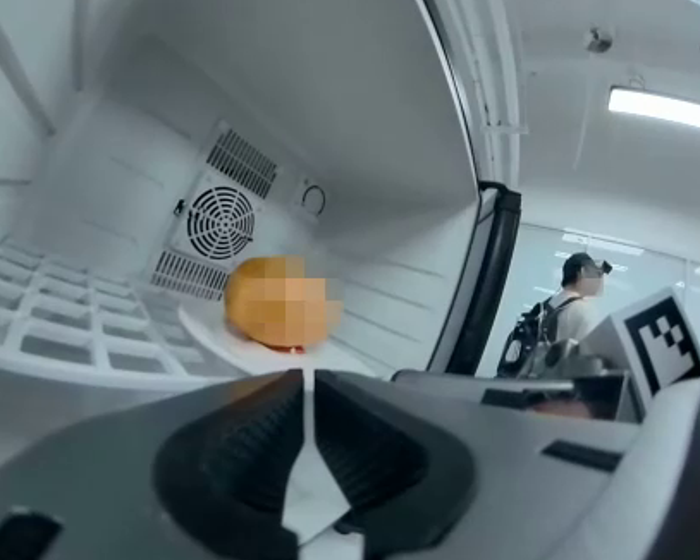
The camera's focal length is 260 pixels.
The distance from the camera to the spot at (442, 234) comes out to 32 cm.
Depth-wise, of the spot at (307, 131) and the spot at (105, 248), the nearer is the spot at (105, 248).
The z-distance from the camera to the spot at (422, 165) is 27 cm.
